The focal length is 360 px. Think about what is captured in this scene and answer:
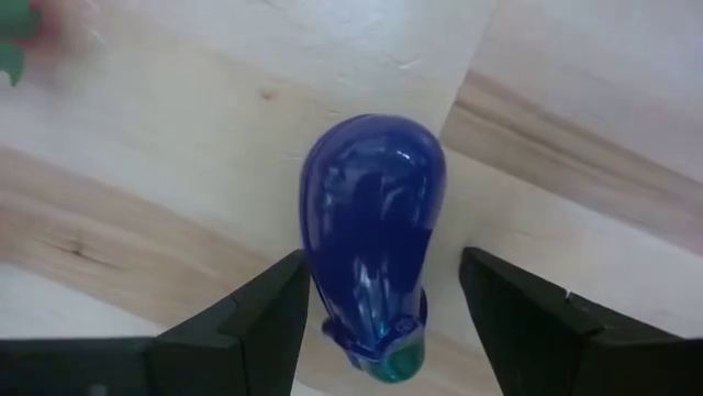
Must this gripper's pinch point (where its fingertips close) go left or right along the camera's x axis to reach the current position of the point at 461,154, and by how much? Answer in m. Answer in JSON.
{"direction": "right", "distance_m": 0.020}

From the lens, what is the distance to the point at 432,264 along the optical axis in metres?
0.108

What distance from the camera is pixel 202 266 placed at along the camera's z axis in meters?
0.112

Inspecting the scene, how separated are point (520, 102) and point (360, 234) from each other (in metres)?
0.057

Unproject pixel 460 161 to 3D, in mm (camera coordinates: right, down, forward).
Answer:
(31, -11, 102)

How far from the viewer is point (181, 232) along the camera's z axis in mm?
110

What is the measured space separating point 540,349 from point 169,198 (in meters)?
0.105

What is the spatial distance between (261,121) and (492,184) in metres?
0.069

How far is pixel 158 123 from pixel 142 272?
0.047m

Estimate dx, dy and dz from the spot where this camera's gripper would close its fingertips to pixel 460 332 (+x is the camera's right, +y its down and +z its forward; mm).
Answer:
(23, 23, 2)

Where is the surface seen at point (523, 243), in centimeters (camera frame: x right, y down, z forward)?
(5.0, 1.3, 10.5)

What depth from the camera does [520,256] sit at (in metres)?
0.106

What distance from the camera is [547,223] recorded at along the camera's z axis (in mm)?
104

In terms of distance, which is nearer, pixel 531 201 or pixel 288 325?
pixel 288 325

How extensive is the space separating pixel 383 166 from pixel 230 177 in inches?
1.88

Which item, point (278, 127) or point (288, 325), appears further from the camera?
point (278, 127)

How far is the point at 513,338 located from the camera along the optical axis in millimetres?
77

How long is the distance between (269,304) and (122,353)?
36mm

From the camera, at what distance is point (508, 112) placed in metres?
0.099

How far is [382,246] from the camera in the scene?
9.1cm

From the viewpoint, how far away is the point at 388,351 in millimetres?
95

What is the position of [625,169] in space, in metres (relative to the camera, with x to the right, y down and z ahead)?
(0.077, -0.008, 0.100)

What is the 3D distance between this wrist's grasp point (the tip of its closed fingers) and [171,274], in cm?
6.8

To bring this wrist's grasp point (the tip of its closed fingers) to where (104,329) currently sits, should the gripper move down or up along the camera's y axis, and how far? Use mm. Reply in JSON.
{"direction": "down", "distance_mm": 24}
